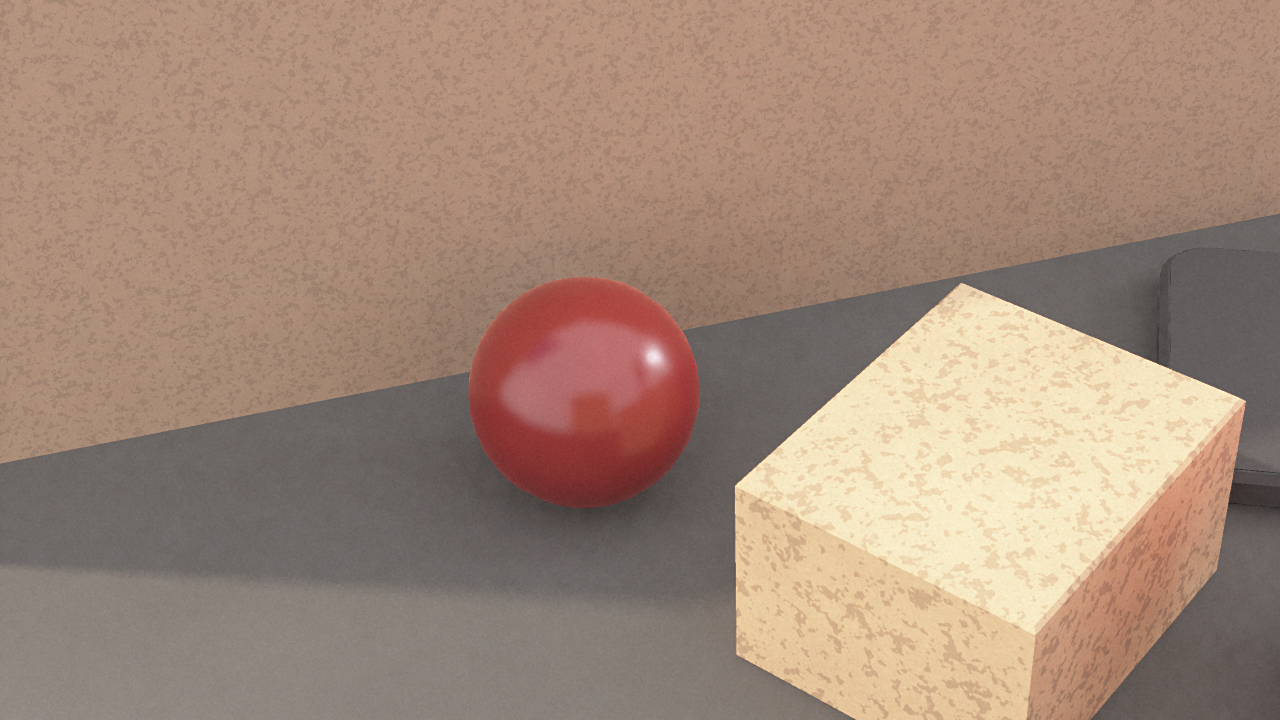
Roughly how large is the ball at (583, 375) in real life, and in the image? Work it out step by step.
True size ≈ 4.2 cm
Edges: (583, 277), (583, 507)
Size in pixels = 507 − 277 = 230 px
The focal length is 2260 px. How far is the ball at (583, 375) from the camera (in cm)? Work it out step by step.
Distance = focal length × true size ÷ size in pixels = 2260 × 4.2 ÷ 230 = 41.3 cm
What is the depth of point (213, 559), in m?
0.418
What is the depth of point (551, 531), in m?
0.421
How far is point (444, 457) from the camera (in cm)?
43.8
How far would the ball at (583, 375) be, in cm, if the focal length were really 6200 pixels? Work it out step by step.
Distance = focal length × true size ÷ size in pixels = 6200 × 4.2 ÷ 230 = 113.2 cm
